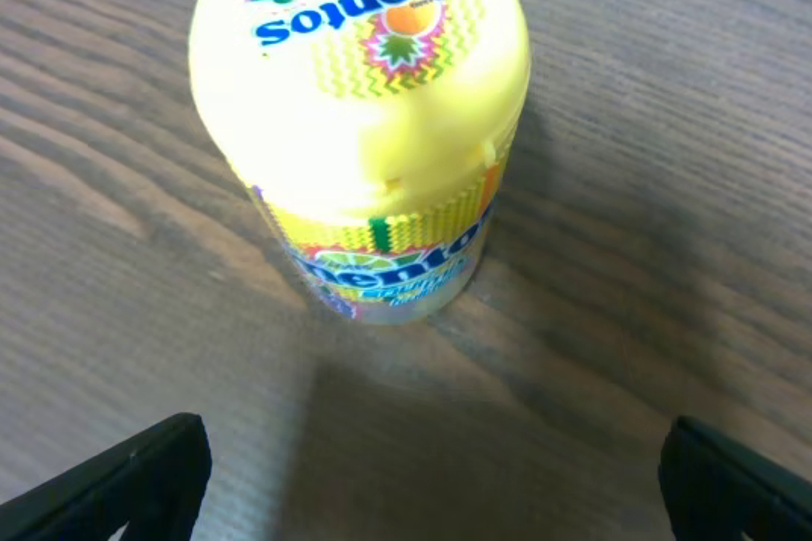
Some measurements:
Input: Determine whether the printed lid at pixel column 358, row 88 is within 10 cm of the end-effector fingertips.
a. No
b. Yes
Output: b
